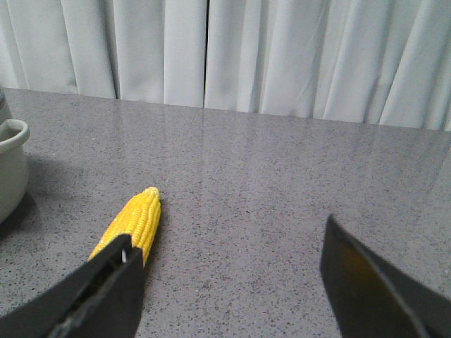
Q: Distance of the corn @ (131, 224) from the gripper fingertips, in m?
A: 0.269 meters
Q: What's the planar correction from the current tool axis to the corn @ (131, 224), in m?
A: left 0.101 meters, down 0.119 meters
